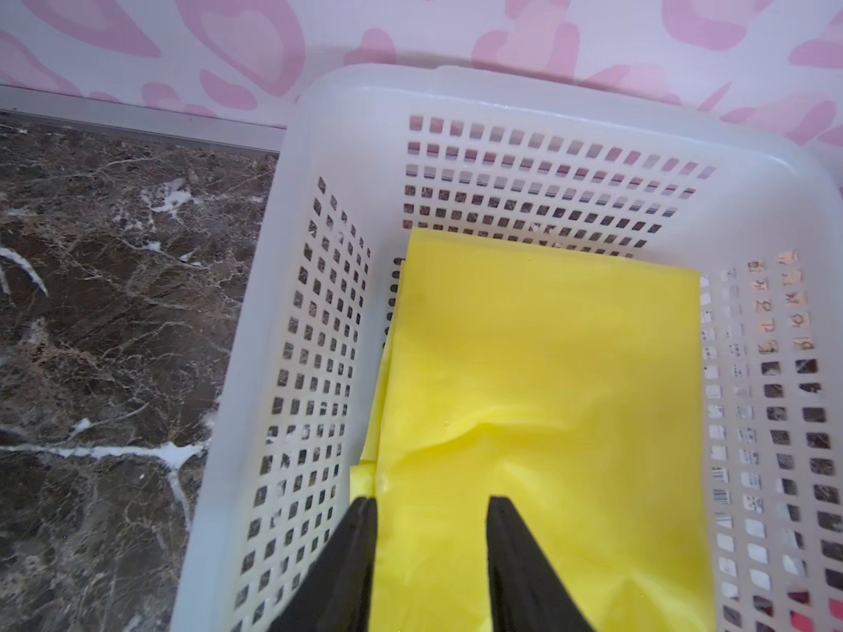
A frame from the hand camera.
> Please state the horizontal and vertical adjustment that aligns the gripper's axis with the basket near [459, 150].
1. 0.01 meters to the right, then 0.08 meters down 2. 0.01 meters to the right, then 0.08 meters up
2
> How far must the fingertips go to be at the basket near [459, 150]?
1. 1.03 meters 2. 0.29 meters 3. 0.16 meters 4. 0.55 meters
3
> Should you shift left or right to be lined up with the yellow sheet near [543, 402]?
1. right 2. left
1
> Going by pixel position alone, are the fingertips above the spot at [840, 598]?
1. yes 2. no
1
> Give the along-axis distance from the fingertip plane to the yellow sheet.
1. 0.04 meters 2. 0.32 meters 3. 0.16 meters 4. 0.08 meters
4
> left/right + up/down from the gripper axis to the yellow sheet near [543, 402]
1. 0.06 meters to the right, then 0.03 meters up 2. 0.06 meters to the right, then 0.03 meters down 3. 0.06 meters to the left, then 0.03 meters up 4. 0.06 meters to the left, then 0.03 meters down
2
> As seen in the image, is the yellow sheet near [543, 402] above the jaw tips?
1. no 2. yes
2
